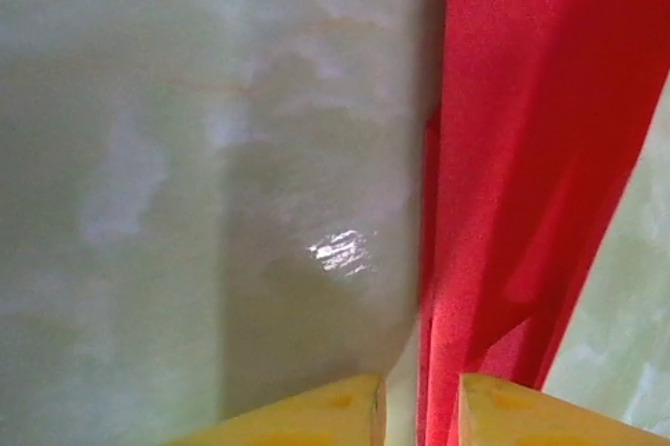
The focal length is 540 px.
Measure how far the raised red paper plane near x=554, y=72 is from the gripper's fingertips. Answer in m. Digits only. 0.062
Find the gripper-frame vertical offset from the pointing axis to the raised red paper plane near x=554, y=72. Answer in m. up: 0.041
